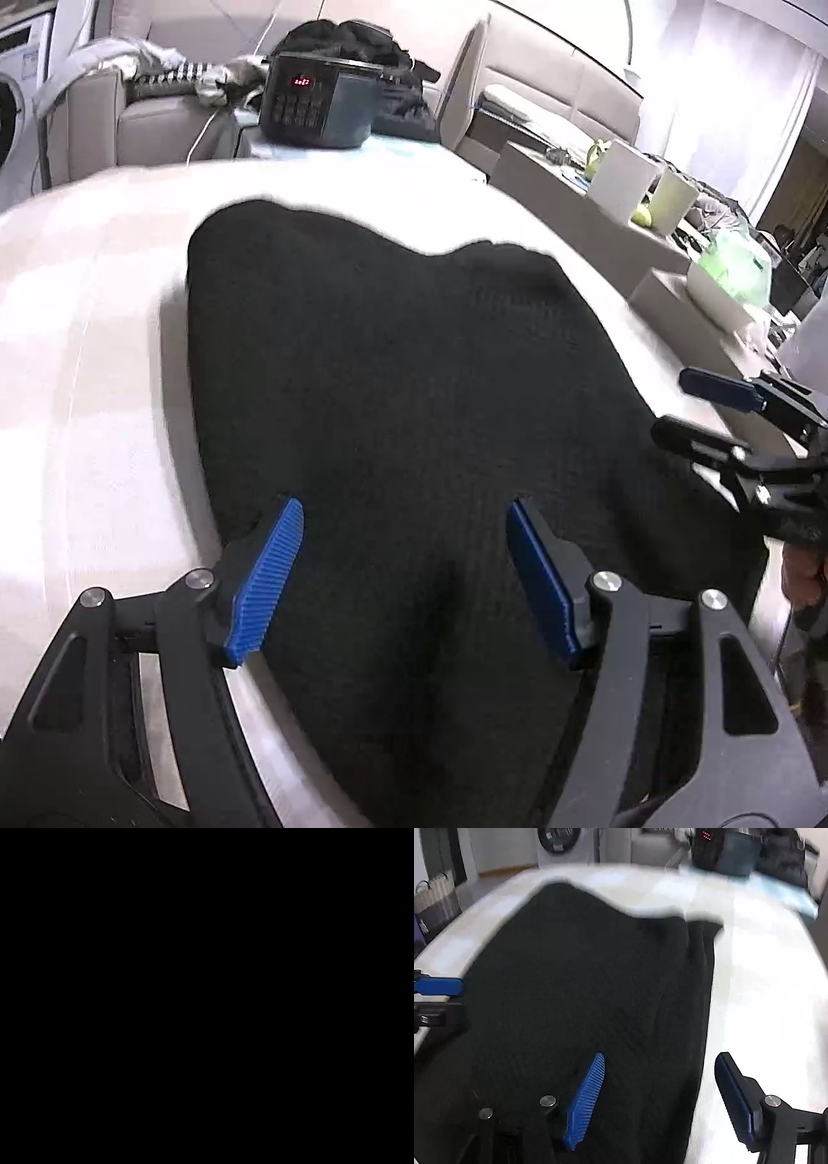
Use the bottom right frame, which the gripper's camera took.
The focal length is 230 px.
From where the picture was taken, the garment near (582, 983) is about 17.9 centimeters away.
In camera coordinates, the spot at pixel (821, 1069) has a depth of 14.8 centimeters.
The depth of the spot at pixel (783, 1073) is 15.4 centimeters.
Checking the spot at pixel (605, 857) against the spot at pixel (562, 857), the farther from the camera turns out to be the spot at pixel (562, 857).
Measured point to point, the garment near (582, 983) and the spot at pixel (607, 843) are 172.3 centimeters apart.
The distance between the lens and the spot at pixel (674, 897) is 36.7 centimeters.
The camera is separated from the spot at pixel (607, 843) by 145.2 centimeters.
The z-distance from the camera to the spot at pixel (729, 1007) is 20.7 centimeters.
